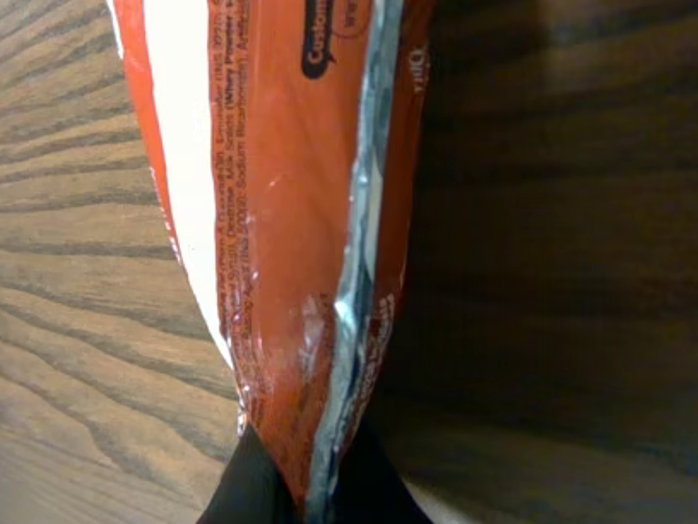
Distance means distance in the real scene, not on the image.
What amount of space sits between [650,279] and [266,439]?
4.9 cm

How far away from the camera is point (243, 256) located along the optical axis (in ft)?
0.212

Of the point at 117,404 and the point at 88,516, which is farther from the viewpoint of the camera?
the point at 88,516

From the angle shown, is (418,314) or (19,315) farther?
(19,315)

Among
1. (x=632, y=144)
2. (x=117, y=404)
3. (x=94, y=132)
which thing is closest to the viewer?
(x=632, y=144)

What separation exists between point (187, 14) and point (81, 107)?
2.98 inches

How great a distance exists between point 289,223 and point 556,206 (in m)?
0.034

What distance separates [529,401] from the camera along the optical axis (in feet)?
0.260

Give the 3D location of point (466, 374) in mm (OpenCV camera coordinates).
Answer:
(17, 16, 84)

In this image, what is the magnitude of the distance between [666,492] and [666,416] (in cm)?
1.0

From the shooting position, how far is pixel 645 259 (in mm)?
67

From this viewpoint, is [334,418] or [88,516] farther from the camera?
[88,516]

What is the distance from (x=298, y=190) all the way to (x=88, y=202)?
0.090 metres

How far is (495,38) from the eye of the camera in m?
0.070

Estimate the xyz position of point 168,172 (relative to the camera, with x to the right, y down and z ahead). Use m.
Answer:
(-0.023, -0.012, 0.070)

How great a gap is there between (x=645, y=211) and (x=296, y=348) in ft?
0.141

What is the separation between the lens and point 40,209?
0.144 metres

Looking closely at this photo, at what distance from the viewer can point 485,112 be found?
0.073 meters

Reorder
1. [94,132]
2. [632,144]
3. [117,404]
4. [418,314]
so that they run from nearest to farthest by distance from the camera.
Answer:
[632,144] → [418,314] → [94,132] → [117,404]

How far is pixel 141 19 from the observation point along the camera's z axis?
0.214 ft

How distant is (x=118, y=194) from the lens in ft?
0.399

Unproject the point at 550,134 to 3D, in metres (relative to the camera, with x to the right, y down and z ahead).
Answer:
(0.024, -0.016, 0.069)

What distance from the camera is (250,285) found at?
6.5 centimetres
